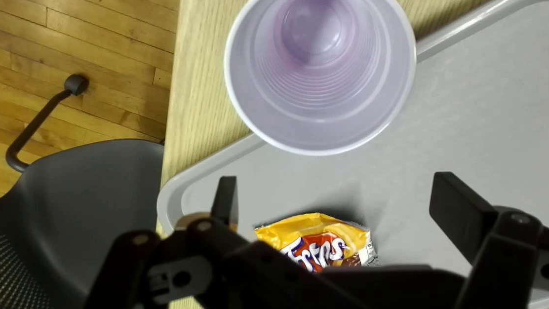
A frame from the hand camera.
Tell me if the grey tray seen at (466, 112) is beyond 0.2 meters from the camera.
Answer:
yes
Which sits further from the lens, the cup seen at (318, 97) or the spot at pixel (311, 211)?
Answer:
the spot at pixel (311, 211)
How far away from the viewer does the spot at pixel (246, 182) sit?
Answer:
0.351 meters
How much is the distance from the spot at pixel (134, 48) to the grey tray seen at (466, 112)?
Answer:
0.979 meters
depth from camera for the spot at pixel (134, 48)
Answer:
1.044 meters
Estimate how far from the lens the spot at pixel (103, 107) is.
Answer:
1.147 meters
Work out how far the spot at pixel (383, 219) is from the camera's viewpoint.
Answer:
0.355 meters
How far back from the lens is the spot at pixel (259, 122)?
Answer:
0.198 meters
